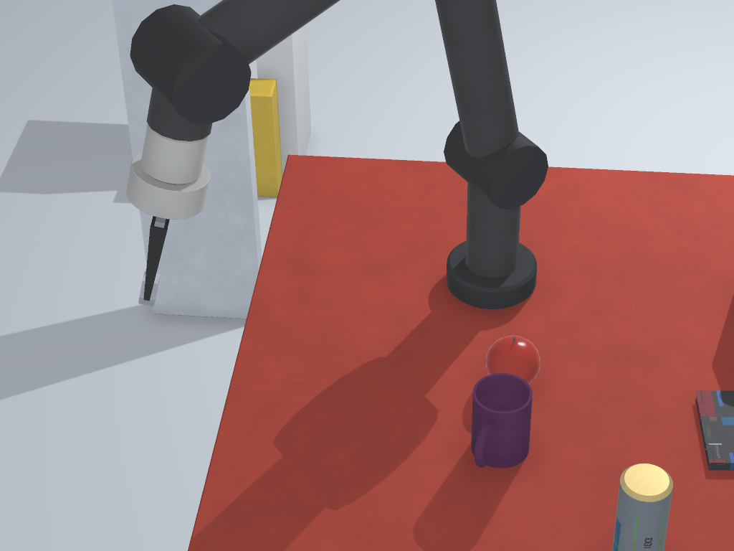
What's the range from the camera to the point at (x=494, y=275)? 207 cm
how much deeper in the frame is the point at (x=41, y=328) than the mug seen at (x=501, y=420) 121 cm
Does the point at (x=468, y=257) or the point at (x=204, y=19) sit farther from the camera? the point at (x=468, y=257)
